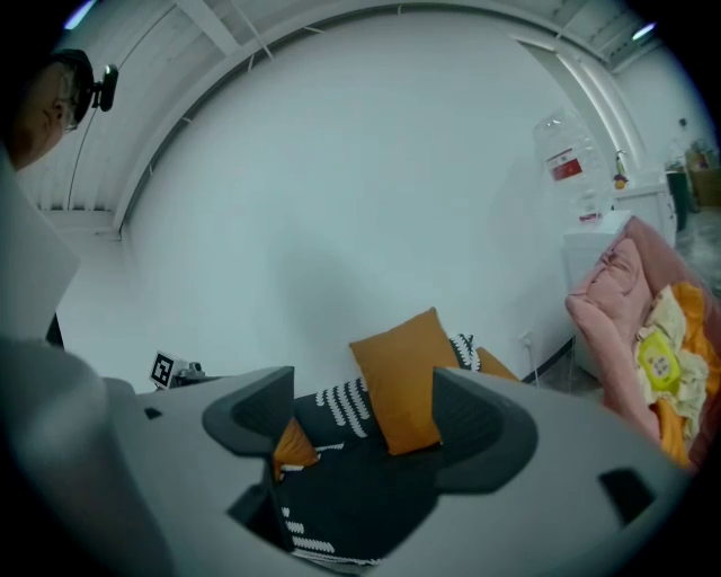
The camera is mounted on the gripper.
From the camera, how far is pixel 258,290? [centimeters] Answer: 73.9cm
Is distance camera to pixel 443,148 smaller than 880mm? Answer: yes
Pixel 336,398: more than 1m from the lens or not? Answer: no
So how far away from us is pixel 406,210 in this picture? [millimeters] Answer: 623mm
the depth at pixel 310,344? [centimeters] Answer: 76.0cm
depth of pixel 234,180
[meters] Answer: 0.661m
